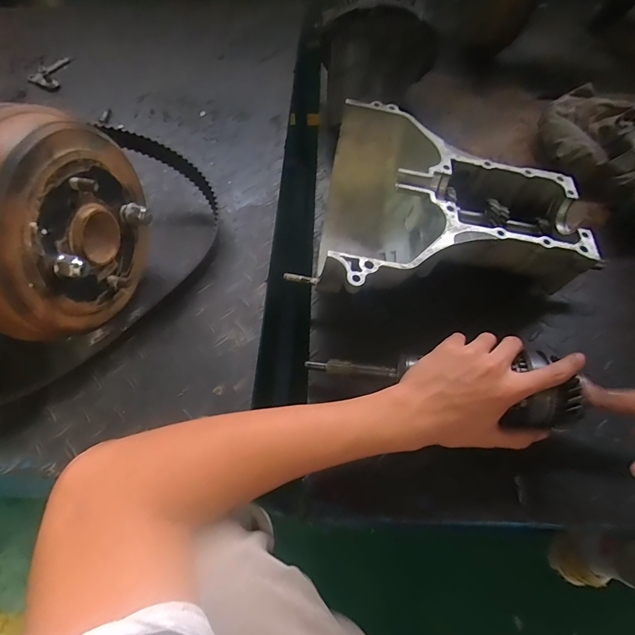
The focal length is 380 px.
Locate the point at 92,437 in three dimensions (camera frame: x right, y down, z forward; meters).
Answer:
(-0.246, 0.131, 0.415)

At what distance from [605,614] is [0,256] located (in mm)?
1169

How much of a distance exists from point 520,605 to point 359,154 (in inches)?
39.79

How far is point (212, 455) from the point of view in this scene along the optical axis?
0.923 ft

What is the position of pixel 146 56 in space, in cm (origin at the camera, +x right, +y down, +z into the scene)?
(-36.4, -55.6, 81.1)

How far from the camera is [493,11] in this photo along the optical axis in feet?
2.113

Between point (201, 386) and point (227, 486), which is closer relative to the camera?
point (227, 486)

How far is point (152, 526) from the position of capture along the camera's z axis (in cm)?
24.2

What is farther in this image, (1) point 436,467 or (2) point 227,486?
(1) point 436,467

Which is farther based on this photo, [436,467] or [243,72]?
[243,72]

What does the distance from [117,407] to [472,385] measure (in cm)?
37.9

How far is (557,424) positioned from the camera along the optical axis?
1.220ft

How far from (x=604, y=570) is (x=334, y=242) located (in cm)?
67.6

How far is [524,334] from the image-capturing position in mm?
490

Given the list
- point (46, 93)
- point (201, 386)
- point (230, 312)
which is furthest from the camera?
point (46, 93)

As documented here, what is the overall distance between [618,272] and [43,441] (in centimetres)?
76.0

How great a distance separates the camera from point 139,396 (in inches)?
17.23

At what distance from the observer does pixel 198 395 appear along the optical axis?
436 mm

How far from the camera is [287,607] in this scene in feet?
0.969

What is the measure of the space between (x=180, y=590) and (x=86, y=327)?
30.0cm

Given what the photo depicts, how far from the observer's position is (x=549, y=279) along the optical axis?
0.451 m

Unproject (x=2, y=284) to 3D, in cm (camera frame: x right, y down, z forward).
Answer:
(-26.5, -2.8, 32.0)

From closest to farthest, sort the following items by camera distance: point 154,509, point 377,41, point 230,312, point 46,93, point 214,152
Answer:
point 154,509 → point 230,312 → point 377,41 → point 214,152 → point 46,93
